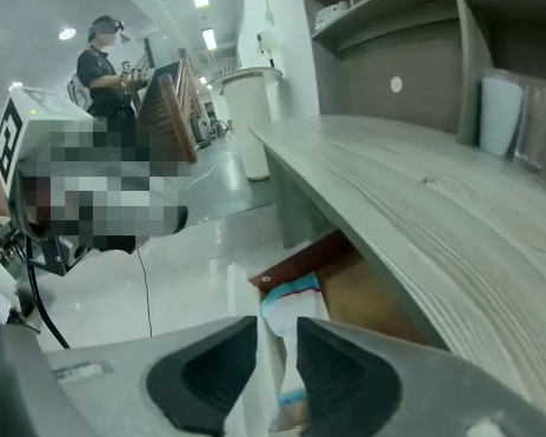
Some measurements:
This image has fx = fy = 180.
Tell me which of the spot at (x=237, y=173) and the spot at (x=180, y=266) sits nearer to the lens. It's the spot at (x=180, y=266).
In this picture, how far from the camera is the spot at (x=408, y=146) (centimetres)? It's roughly 21.2 centimeters from the lens.
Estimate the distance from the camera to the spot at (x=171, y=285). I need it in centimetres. Roughly 101.6 centimeters from the viewpoint.
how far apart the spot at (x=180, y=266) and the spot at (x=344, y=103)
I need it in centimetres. roughly 136.1 centimeters
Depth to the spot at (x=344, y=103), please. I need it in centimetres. 67.7 centimeters, roughly.
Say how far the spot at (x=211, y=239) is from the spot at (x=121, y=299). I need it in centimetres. Roughly 83.7 centimeters in a straight line.
